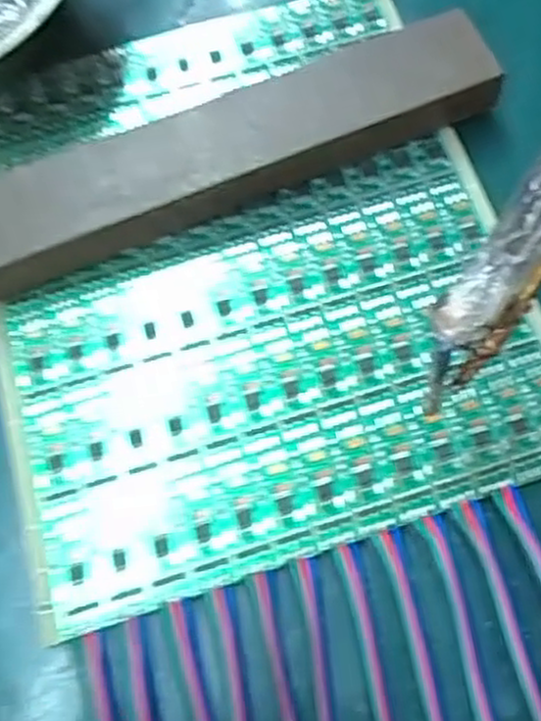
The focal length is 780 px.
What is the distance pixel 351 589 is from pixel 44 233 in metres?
0.137

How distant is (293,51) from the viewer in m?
0.281

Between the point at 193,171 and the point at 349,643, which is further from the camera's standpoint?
the point at 193,171

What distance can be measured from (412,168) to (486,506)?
0.379ft

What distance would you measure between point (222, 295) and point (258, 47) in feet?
0.330

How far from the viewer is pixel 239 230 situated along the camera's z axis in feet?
0.841

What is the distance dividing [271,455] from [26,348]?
0.277ft

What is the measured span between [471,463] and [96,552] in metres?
0.109

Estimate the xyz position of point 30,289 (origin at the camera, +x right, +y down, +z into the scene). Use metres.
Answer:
(-0.076, -0.023, 0.253)

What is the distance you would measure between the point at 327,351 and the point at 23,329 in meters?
0.097

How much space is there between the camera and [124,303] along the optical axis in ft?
0.824

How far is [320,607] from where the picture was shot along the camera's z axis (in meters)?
0.216

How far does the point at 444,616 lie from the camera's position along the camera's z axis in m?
0.213

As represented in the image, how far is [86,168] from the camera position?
0.799 ft

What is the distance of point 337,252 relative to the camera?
251 millimetres

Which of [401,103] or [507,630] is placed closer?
[507,630]

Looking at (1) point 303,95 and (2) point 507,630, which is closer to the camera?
(2) point 507,630

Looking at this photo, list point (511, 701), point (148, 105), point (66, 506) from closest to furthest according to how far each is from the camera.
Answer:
point (511, 701)
point (66, 506)
point (148, 105)

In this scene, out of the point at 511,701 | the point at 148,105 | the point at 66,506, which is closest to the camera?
the point at 511,701

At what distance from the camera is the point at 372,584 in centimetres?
21.7

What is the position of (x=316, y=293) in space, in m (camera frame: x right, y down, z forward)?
(0.015, -0.021, 0.247)

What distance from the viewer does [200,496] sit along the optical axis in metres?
0.227

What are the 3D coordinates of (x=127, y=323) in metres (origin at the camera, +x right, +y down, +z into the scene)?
(-0.045, -0.012, 0.249)
